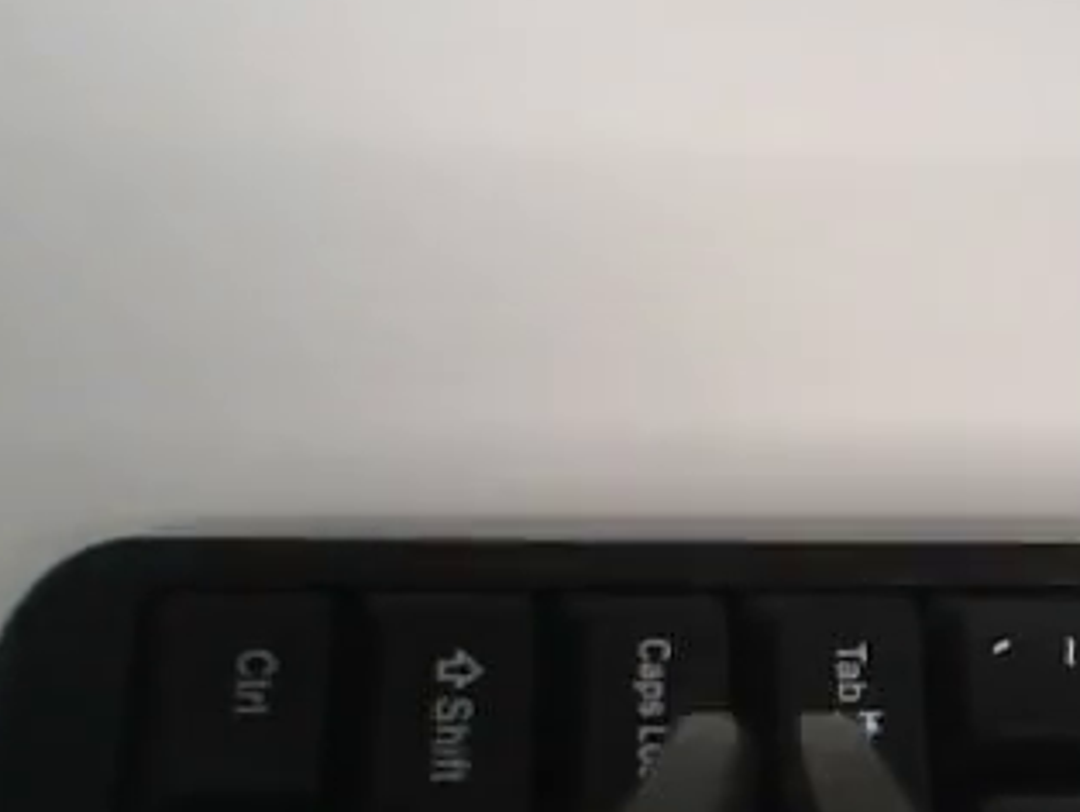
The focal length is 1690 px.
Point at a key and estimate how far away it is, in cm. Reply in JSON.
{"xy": [239, 662], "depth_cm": 16.1}
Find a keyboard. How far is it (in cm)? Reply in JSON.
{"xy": [283, 782], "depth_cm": 15.6}
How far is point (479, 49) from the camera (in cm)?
21.3
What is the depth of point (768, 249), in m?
0.207
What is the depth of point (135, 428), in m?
0.188
